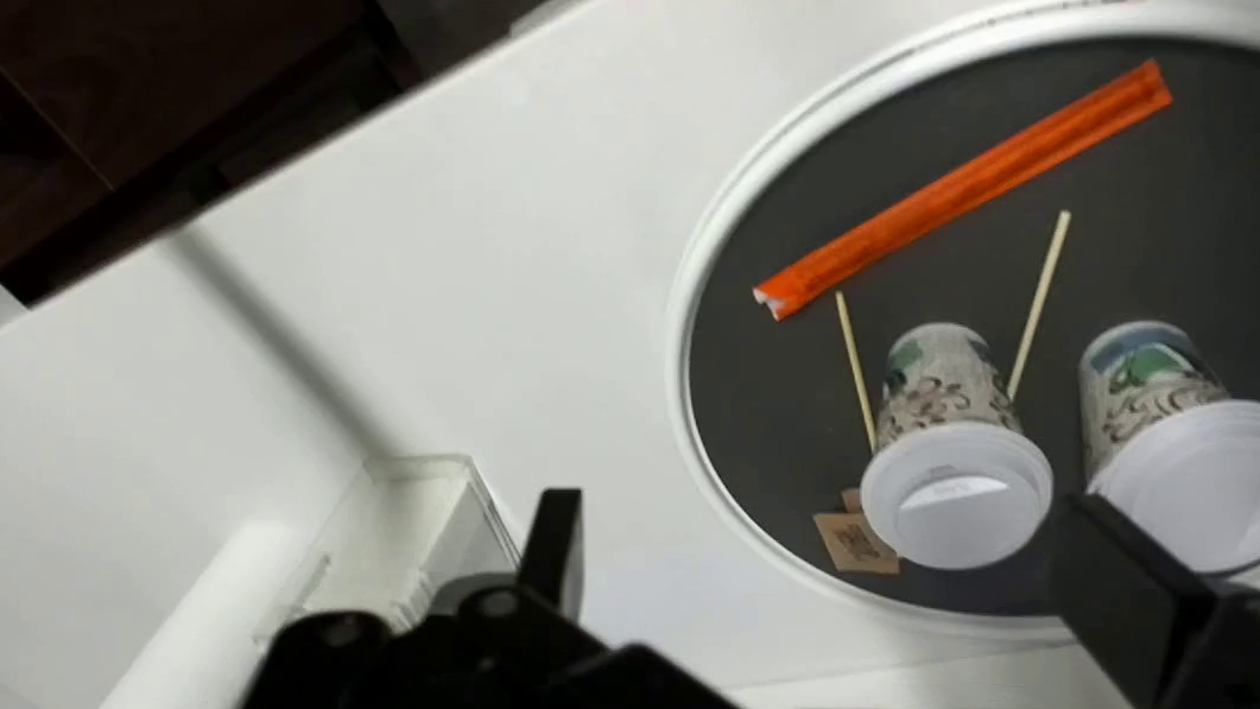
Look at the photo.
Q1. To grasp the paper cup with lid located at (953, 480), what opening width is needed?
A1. 0.085 metres

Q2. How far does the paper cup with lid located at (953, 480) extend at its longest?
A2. 0.132 metres

